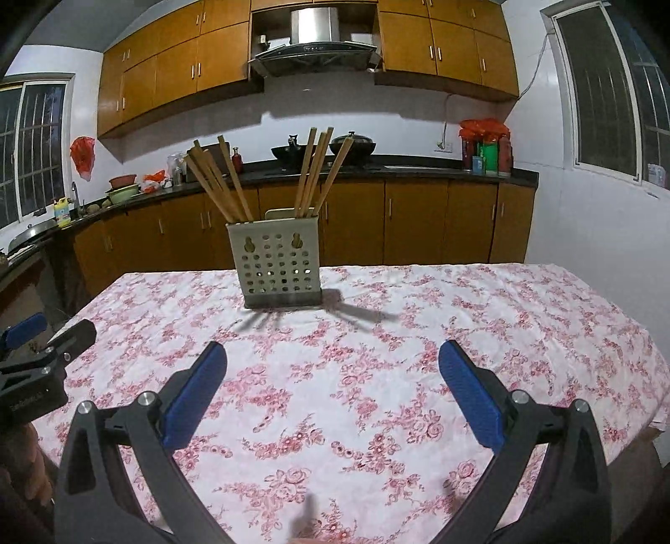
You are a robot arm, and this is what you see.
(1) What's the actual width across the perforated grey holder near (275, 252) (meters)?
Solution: Around 0.129 m.
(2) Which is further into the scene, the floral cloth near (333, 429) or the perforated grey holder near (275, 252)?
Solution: The perforated grey holder.
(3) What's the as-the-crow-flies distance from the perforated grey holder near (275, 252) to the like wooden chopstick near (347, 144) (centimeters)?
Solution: Around 18.1 cm.
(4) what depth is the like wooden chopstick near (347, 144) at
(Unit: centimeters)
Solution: Around 28.2 cm.
